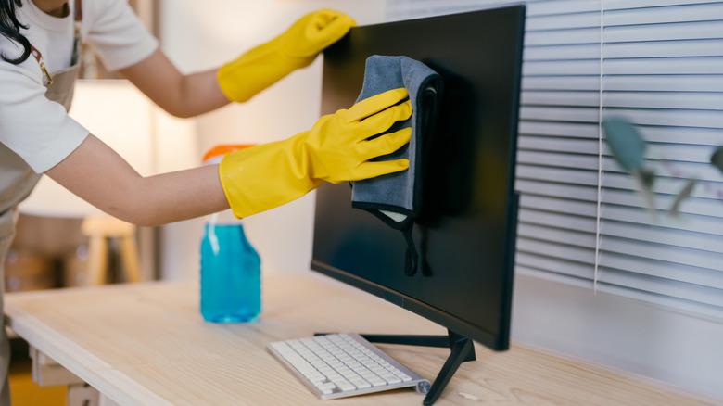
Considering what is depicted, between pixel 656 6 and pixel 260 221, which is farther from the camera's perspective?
pixel 260 221

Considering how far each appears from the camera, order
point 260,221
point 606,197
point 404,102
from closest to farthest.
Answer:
point 404,102, point 606,197, point 260,221

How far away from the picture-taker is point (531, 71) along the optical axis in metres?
1.23

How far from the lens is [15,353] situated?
2350mm

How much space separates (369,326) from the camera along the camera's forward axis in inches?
51.1

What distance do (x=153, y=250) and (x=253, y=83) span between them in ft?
4.33

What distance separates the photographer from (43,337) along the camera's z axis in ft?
3.87

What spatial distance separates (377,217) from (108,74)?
1.77m

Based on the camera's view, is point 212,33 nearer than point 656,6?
No

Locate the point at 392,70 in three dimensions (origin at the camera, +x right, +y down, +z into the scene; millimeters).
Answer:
(44, -188, 976)

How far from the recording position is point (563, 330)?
1.24 meters

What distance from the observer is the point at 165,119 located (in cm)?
220

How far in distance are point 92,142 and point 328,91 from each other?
0.44 meters

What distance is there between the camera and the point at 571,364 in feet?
3.58

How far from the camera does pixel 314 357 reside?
1057 mm

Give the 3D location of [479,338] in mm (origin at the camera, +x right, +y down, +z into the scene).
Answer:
(147, 169, 854)

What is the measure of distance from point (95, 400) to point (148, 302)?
0.77 feet

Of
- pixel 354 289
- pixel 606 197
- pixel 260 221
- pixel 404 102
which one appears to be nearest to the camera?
pixel 404 102

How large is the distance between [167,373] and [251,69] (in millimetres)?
656

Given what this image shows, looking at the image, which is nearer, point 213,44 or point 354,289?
point 354,289

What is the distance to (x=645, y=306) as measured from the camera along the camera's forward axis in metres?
1.10

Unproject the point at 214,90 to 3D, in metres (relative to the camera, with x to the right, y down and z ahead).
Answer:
(-0.32, -0.25, 1.49)

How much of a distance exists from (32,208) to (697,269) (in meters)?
1.80
